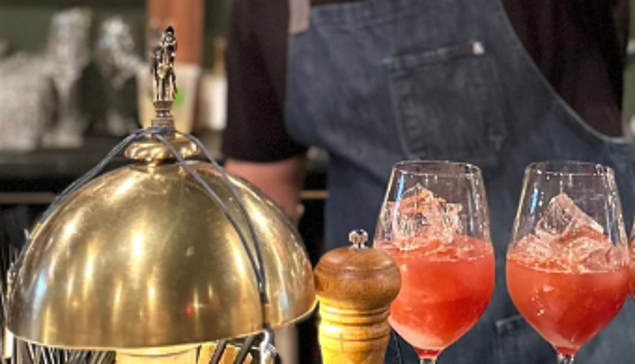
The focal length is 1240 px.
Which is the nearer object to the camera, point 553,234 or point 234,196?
point 234,196

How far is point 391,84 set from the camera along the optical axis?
1.83 metres

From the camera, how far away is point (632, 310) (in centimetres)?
178

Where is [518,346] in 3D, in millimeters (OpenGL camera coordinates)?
(271, -223, -1663)

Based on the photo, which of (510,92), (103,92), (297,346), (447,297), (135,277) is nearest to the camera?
(135,277)

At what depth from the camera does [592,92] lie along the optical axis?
70.2 inches

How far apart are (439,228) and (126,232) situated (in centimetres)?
38

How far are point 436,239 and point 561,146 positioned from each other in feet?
2.44

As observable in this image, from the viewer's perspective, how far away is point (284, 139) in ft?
6.44

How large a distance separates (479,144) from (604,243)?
71 cm

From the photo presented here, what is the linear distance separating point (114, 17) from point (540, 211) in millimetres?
2390

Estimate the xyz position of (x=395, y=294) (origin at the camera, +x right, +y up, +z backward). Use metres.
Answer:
(0.05, -0.08, -0.84)

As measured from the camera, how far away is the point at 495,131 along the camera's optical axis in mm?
1786

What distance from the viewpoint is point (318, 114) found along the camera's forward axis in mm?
1877

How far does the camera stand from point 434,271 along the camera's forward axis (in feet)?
3.51

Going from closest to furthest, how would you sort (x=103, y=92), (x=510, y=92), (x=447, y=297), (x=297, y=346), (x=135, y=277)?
(x=135, y=277)
(x=447, y=297)
(x=510, y=92)
(x=297, y=346)
(x=103, y=92)

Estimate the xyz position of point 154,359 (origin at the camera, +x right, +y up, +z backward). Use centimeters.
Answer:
(-10, -11, -81)

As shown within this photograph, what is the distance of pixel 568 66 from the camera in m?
1.79

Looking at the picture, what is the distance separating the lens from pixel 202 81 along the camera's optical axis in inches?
126

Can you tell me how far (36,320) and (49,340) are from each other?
16 mm

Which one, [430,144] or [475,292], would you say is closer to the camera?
[475,292]

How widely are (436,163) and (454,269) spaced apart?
96 millimetres

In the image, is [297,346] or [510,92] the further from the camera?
[297,346]
